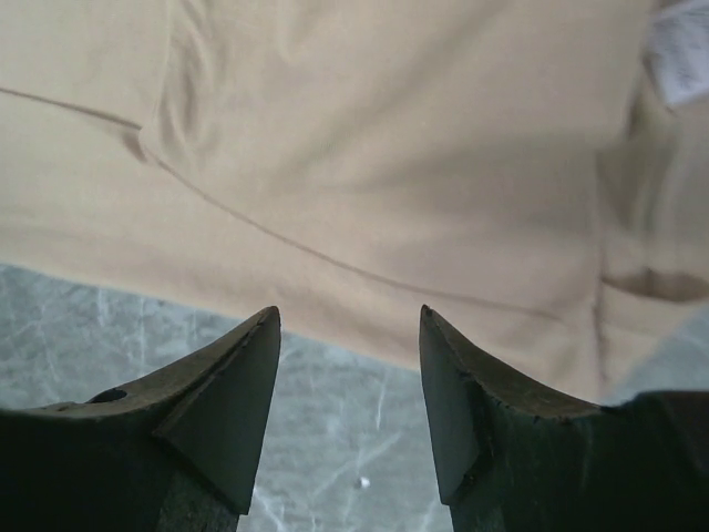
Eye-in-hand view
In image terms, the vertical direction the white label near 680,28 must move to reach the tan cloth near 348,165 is down.
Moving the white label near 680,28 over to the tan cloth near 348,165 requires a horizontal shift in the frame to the left.
